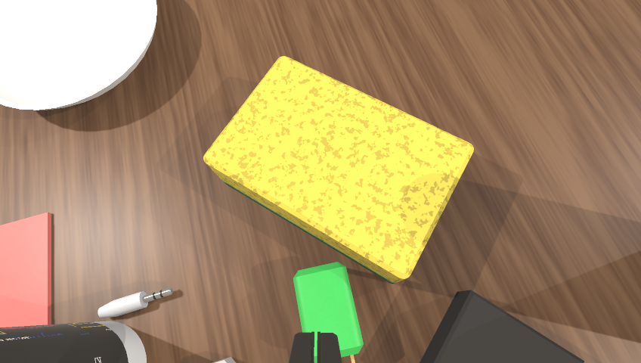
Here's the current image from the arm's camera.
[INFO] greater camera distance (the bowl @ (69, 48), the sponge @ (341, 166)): bowl
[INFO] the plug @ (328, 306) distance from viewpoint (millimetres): 147
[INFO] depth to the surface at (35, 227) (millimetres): 187
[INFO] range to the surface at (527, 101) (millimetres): 199
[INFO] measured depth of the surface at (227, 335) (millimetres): 165
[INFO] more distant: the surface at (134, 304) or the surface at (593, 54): surface at (593, 54)
